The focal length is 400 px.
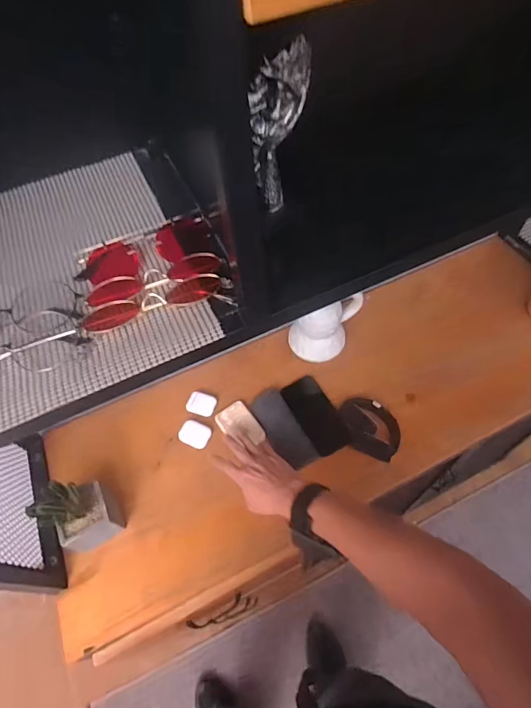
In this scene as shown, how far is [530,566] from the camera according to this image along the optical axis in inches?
59.15

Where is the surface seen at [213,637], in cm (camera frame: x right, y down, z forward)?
(-17.4, 94.5, 134.3)

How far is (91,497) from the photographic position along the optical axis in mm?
676

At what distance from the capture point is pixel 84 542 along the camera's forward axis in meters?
0.646

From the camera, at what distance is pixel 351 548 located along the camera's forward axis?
18.30 inches

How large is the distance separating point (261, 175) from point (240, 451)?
0.455 metres

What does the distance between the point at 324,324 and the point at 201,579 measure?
49.5 centimetres

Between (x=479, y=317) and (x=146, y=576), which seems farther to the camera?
(x=479, y=317)

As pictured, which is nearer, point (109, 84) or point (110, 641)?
point (109, 84)

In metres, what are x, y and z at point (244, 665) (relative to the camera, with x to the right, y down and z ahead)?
(-0.070, 1.016, 1.315)

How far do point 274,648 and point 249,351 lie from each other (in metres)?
1.084

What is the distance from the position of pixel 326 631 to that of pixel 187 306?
1395mm

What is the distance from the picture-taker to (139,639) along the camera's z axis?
2.138 feet

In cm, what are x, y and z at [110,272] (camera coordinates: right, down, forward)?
(-14.4, -7.6, 37.5)

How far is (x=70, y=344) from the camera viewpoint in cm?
33.2

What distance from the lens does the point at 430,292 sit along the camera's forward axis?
3.123 feet

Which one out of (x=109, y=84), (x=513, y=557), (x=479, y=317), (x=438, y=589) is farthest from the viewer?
(x=513, y=557)

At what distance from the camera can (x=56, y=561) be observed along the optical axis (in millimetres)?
690

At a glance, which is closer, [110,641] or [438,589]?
[438,589]

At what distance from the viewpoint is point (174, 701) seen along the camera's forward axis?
1274 mm

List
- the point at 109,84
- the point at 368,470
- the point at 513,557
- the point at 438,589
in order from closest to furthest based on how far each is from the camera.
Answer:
the point at 438,589
the point at 109,84
the point at 368,470
the point at 513,557

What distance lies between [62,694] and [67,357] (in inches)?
57.89

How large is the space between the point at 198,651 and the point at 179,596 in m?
0.879
